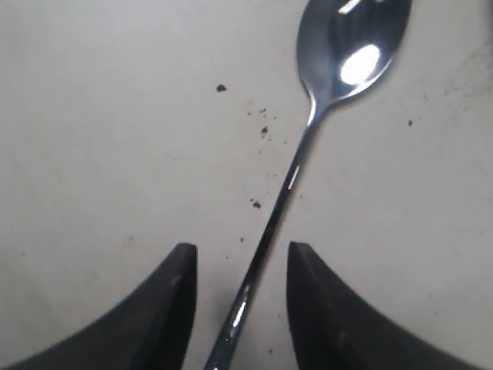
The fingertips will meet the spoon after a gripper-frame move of 0.042 meters to the right, 0.067 meters up and 0.057 meters forward.
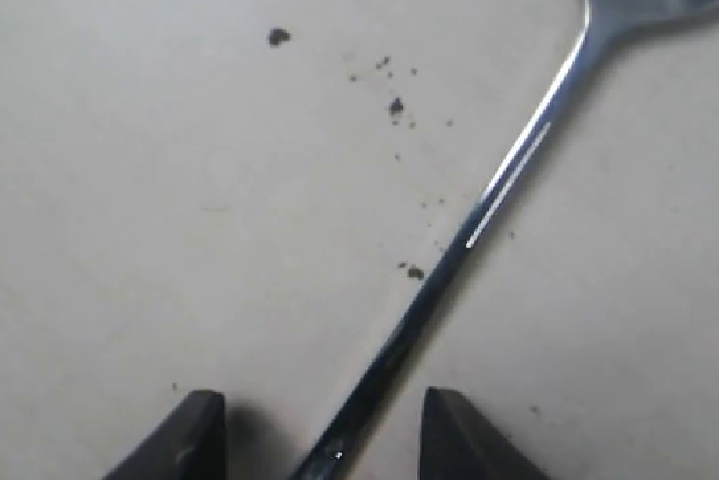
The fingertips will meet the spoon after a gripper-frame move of 0.048 meters to the right, 0.074 meters up and 0.012 meters forward.
